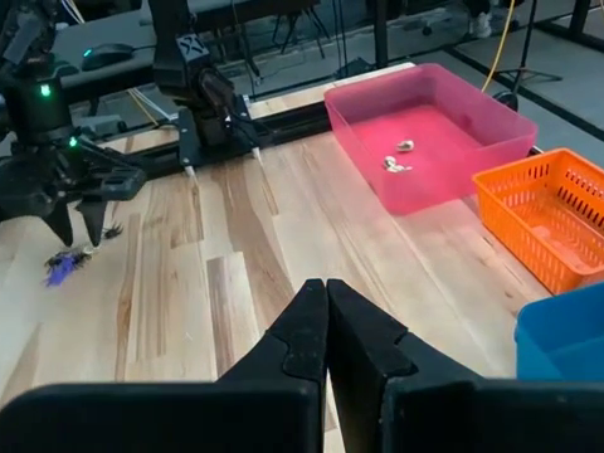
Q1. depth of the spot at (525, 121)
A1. 472 millimeters.

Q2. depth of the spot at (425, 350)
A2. 68 millimeters.

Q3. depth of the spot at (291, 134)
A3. 657 millimeters.

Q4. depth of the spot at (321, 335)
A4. 73 millimeters.

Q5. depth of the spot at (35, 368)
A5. 397 millimeters.

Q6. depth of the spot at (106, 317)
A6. 434 millimeters.

